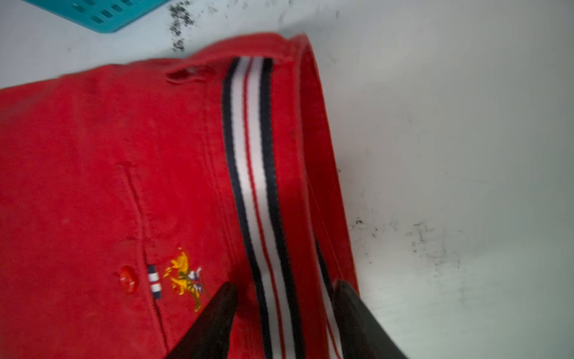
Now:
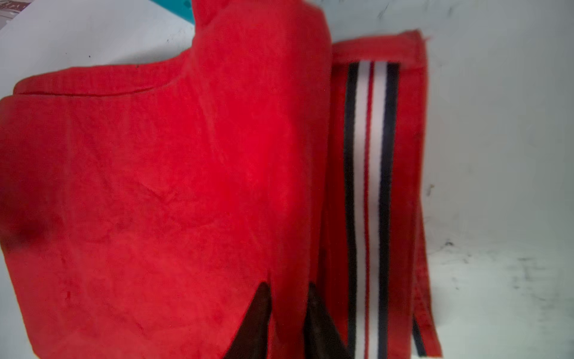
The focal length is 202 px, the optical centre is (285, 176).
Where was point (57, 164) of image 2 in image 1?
out of view
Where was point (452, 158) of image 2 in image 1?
[353, 143]
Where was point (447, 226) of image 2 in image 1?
[355, 206]
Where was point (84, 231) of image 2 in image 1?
out of view
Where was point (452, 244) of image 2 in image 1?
[361, 222]
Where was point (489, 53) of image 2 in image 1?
[371, 49]
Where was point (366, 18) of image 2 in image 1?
[269, 21]
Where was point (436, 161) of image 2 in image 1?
[340, 147]
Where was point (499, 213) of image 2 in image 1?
[394, 186]
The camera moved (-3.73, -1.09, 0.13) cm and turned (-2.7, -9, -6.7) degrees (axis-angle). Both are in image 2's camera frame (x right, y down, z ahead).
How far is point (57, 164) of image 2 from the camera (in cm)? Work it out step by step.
In image 1: out of view, so can't triangulate
Depth ~ 18.5 cm
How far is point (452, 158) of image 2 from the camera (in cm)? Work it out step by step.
In image 1: (353, 143)
Lens distortion: small
With the camera's turn undone = (353, 143) rotated by (2.7, 9, 6.7) degrees = (396, 141)
Shift in x = 396 - 452 = -56 px
Pixels from centre = 396 - 285 = 111 px
Depth = (focal length * move right - pixels from centre * move ahead) / shift = (202 * (-3.73) - 111 * 0.13) / (-56) = (-753.46 - 14.43) / (-56) = -767.89 / (-56) = 13.7 cm
